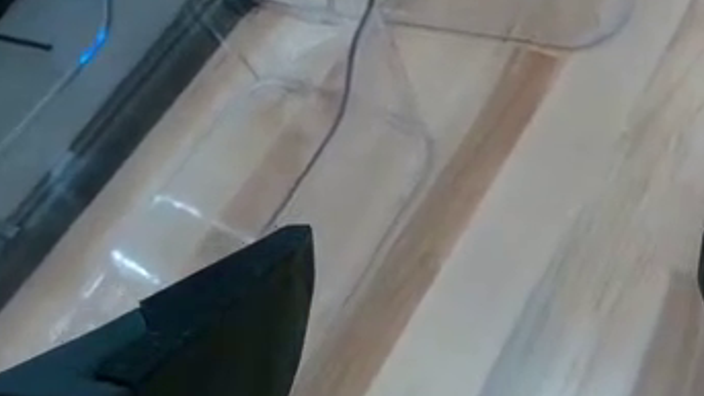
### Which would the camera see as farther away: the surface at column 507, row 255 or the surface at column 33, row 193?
surface at column 33, row 193

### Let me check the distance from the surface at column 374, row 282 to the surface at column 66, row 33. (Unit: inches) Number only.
85.5

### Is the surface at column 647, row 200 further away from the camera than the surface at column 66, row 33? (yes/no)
No.

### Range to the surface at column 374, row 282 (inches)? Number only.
12.6

